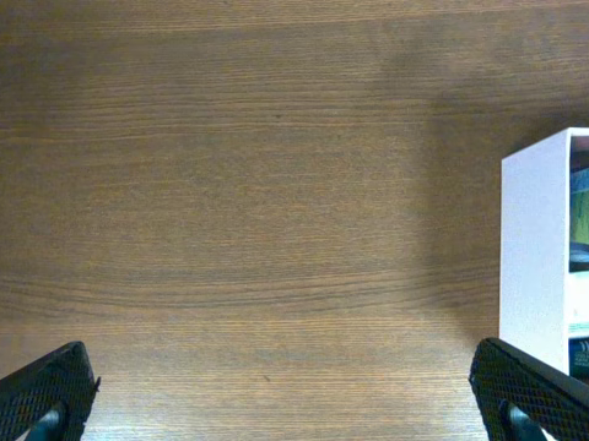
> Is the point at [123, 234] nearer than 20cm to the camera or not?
No
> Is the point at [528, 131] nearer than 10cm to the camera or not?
No
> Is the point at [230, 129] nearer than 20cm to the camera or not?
No
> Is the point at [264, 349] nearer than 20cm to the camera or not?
No
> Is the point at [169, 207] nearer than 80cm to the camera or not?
Yes
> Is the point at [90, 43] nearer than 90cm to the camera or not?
Yes
